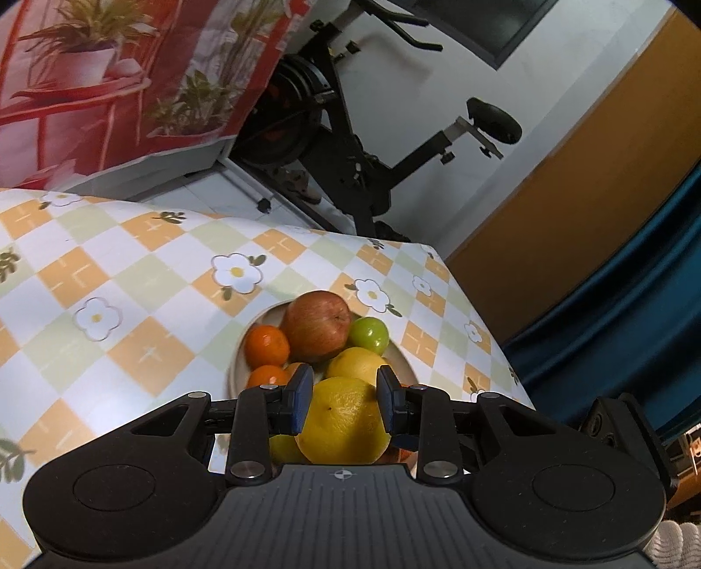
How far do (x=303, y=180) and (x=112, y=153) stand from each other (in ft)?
2.734

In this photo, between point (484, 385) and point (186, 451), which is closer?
point (186, 451)

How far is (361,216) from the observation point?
4.022 feet

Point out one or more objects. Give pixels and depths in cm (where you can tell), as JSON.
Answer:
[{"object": "red apple", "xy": [318, 326], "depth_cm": 25.3}, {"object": "checked flower-print cloth", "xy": [145, 280], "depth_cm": 26.1}, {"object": "yellow lemon", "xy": [344, 420], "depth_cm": 13.8}, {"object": "yellow fruit", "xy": [357, 366], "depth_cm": 23.3}, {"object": "white bowl", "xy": [235, 372]}, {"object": "blue curtain", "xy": [635, 328]}]

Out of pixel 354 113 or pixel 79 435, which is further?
pixel 354 113

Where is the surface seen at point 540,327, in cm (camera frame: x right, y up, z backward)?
(56.5, -8.9, -81.9)

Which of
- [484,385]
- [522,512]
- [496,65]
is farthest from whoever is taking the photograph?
[496,65]

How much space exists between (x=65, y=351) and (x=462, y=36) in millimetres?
1589

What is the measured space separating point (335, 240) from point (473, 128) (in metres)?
0.772

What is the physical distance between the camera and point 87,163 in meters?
0.578

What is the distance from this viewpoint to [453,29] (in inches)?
39.40

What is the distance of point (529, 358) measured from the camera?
852 mm

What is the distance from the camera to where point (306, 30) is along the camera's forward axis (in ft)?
3.030

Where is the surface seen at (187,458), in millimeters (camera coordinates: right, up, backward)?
(-34, -35, -59)

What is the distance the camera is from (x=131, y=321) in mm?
231

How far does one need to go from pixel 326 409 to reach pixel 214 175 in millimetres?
1288

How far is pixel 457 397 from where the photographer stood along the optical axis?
381 millimetres

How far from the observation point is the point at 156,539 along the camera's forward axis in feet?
0.122
